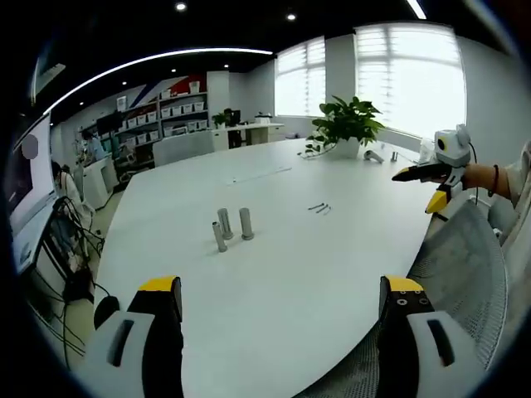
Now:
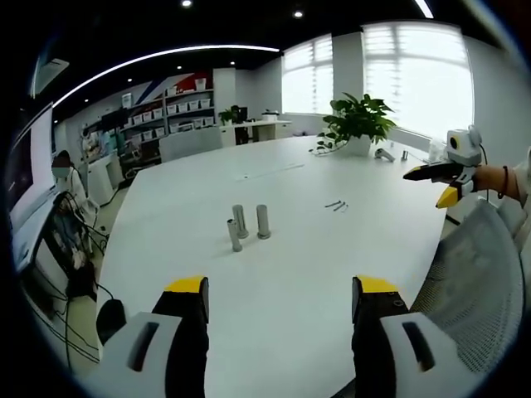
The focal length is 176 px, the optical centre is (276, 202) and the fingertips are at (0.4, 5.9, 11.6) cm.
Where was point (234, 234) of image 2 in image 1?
[219, 236]
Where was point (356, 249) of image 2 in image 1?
[338, 251]
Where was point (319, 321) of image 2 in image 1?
[301, 318]
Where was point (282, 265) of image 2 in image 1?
[264, 264]
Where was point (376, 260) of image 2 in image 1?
[358, 261]
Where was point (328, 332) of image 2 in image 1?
[311, 330]
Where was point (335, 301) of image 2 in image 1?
[316, 300]
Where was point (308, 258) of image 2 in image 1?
[289, 258]
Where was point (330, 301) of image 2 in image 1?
[311, 300]
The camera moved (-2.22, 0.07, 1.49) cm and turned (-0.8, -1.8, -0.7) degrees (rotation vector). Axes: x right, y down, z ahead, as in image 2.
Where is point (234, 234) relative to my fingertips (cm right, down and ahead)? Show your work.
Match in image 1: (219, 236)
Lens distortion: small
Corrected for the turn = (219, 236) rotated by (0.8, 1.8, 0.7) degrees = (225, 232)
Disparity in x = 225 - 234 = -9 px, too small to triangulate
Depth by eye: about 28.6 cm
Right of the camera: about -7.1 cm
Down from the camera: about 5.4 cm
Offset = (right, down, depth) - fingertips = (-7.1, 5.4, 28.6) - (0.4, 5.9, 11.6) = (-7.5, -0.5, 17.0) cm
Between the fingers? no
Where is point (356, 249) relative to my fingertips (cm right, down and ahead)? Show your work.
Match in image 1: (338, 251)
Lens distortion: too large to triangulate
Depth by eye: about 29.2 cm
Right of the camera: about 14.6 cm
Down from the camera: about 8.8 cm
Offset = (right, down, depth) - fingertips = (14.6, 8.8, 29.2) - (0.4, 5.9, 11.6) = (14.2, 2.9, 17.6) cm
Between the fingers? no
